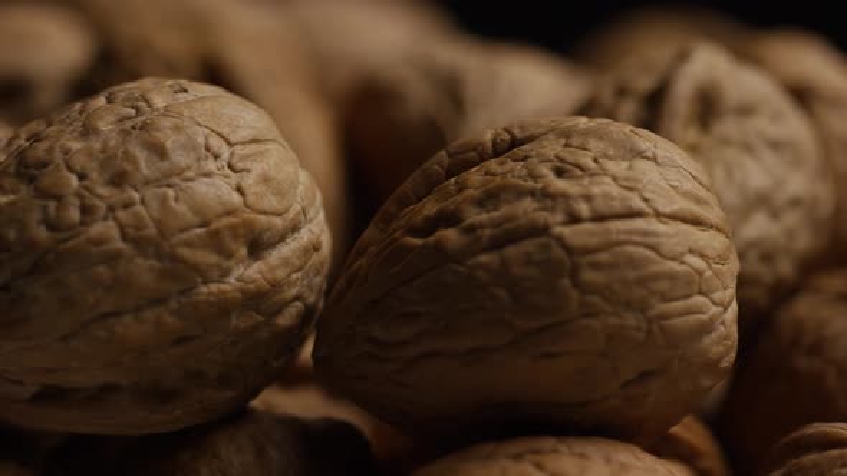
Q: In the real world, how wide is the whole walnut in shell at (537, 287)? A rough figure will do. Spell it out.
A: three centimetres
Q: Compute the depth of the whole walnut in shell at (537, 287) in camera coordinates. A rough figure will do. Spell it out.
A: thirteen centimetres
